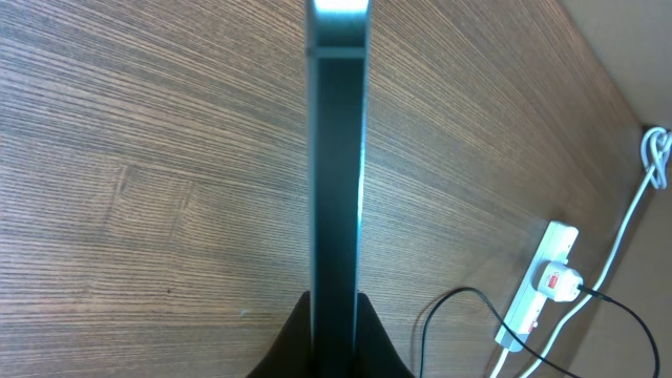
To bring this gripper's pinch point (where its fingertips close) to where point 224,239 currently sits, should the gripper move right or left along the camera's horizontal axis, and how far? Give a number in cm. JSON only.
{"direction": "left", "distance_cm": 7.7}

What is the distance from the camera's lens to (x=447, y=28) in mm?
292

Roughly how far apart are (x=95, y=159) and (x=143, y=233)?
5.1 cm

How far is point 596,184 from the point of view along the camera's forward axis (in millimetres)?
558

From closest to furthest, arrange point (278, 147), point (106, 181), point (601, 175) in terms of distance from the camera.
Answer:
point (106, 181) < point (278, 147) < point (601, 175)

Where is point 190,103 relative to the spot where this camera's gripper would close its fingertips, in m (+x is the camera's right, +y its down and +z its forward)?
(-0.086, -0.085, 0.107)

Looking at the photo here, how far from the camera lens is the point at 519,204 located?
1.441 ft

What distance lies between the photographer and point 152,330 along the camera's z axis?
228 millimetres

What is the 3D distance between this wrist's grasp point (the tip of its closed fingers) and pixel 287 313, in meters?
0.207

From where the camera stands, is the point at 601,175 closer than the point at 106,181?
No

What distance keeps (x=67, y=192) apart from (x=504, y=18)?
0.378 m

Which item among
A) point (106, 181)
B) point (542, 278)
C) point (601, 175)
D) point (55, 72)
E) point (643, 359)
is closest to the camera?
point (55, 72)

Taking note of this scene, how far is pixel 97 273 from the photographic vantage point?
0.200 metres

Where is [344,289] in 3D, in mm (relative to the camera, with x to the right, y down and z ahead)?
(2, 18, 61)

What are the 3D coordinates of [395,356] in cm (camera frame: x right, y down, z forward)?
(1.1, 3.0, 6.1)

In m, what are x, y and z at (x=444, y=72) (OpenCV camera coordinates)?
(0.097, -0.105, 0.304)

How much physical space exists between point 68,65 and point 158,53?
0.137 feet

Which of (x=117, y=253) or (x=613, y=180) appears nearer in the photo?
(x=117, y=253)

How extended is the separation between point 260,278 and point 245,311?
0.028 m

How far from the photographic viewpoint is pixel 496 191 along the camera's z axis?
1.316 ft

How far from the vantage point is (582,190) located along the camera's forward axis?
21.03 inches

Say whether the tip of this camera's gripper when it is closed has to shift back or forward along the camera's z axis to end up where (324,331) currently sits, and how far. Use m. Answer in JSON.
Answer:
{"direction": "back", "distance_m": 0.032}

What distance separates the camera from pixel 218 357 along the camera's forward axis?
0.262 meters

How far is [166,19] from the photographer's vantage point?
0.604 ft

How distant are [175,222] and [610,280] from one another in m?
0.904

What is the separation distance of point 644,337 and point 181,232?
0.912 meters

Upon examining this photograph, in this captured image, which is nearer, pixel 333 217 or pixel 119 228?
pixel 333 217
